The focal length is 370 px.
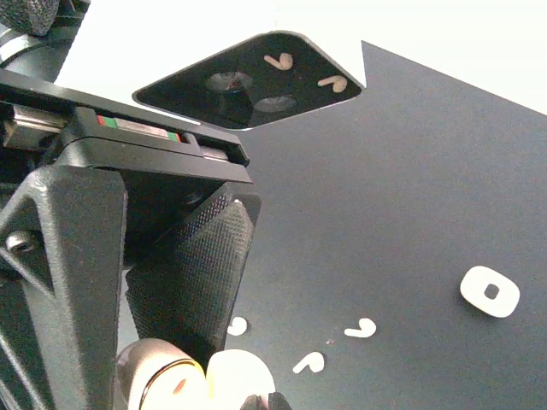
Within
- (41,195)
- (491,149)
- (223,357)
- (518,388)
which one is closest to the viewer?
(41,195)

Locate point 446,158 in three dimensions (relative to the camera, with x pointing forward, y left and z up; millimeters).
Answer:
(531, -242, 65)

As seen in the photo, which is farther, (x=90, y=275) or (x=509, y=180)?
(x=509, y=180)

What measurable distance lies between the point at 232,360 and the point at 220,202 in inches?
2.04

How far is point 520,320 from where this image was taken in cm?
40.3

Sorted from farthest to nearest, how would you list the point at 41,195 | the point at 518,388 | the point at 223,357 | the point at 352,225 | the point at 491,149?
the point at 491,149 → the point at 352,225 → the point at 518,388 → the point at 223,357 → the point at 41,195

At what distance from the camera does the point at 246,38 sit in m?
0.081

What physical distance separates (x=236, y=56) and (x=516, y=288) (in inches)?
17.10

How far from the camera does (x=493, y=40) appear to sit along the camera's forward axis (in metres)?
0.562

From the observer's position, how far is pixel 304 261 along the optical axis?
45.1 cm

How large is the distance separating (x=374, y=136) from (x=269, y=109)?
1.570 feet

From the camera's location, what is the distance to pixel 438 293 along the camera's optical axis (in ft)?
1.387

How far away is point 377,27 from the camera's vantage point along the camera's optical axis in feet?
2.202

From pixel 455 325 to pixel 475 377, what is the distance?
0.167 feet

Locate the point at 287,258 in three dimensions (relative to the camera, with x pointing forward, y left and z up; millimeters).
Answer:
(454, -17, -65)

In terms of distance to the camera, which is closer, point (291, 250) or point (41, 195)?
point (41, 195)

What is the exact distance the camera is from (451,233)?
465 millimetres

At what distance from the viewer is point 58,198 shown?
0.262ft

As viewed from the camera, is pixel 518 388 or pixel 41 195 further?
pixel 518 388

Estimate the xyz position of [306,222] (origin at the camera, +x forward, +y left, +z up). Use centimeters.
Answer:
(48.1, -4.2, -2.3)

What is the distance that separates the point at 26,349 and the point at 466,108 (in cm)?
64.0

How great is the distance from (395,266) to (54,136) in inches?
16.18

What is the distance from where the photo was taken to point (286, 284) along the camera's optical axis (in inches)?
17.15
